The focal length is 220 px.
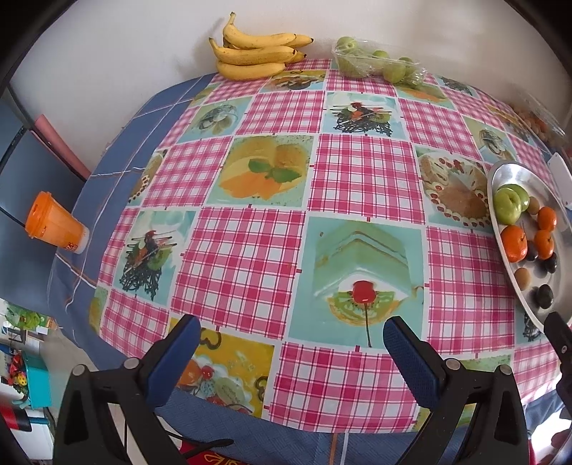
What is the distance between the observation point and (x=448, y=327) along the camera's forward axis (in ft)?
0.46

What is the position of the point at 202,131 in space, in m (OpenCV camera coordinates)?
(-0.141, -0.173, 0.326)

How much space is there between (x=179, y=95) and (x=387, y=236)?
59.8cm

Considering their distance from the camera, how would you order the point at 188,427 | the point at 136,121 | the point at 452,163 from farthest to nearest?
the point at 136,121, the point at 452,163, the point at 188,427

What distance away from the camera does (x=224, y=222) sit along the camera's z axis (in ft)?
0.76

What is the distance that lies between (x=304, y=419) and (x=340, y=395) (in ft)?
0.12

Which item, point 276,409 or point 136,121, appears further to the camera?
point 136,121

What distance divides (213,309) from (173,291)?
0.05 metres

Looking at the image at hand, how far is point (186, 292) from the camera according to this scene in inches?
7.90

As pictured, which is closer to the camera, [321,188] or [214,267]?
[214,267]

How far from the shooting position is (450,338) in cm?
13.5

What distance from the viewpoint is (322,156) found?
0.25 metres

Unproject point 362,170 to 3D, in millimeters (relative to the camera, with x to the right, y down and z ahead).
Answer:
(85, -72, 231)

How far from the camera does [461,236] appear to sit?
175 millimetres

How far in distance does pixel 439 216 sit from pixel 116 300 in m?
0.40

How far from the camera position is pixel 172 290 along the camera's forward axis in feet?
0.67

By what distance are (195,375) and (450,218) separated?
30.1cm

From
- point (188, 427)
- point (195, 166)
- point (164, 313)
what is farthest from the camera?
point (195, 166)

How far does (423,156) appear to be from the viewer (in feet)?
0.74

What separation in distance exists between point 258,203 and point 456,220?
21.7 centimetres

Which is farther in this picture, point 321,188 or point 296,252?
point 321,188

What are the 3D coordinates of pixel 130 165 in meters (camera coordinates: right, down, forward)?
(-0.307, -0.140, 0.344)

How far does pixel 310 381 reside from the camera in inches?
5.68
